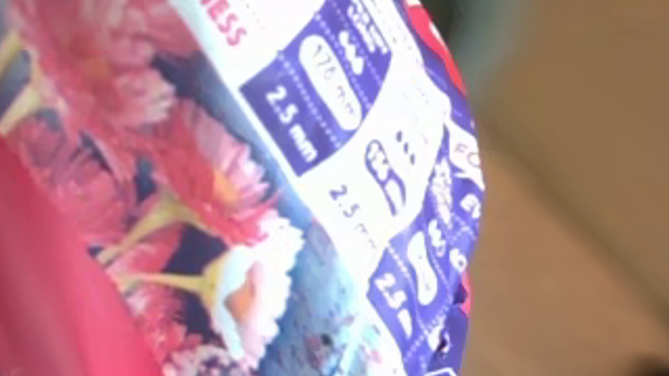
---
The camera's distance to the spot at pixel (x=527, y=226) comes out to 67.4cm.
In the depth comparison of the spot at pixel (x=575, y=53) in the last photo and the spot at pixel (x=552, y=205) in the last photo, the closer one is the spot at pixel (x=575, y=53) in the last photo.
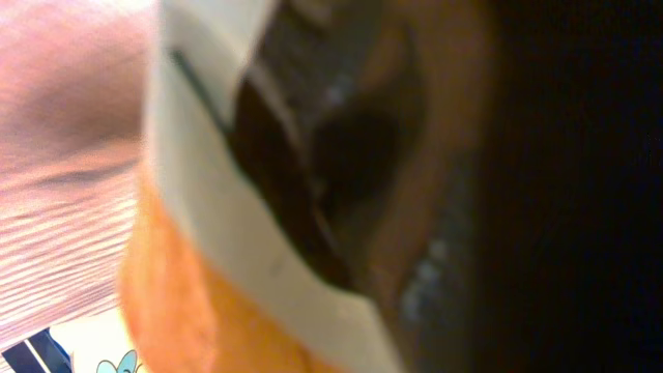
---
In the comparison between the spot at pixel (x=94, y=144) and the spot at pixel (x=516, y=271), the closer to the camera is the spot at pixel (x=516, y=271).
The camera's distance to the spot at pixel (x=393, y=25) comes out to 14.1cm.
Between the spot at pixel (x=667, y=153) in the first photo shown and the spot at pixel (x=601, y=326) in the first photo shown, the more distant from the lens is the spot at pixel (x=601, y=326) in the first photo shown.
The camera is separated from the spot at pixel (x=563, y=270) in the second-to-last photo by 68.1cm.
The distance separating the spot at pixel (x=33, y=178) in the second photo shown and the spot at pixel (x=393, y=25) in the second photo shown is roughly 18.6cm.
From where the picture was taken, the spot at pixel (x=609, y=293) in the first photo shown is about 70.0cm away.
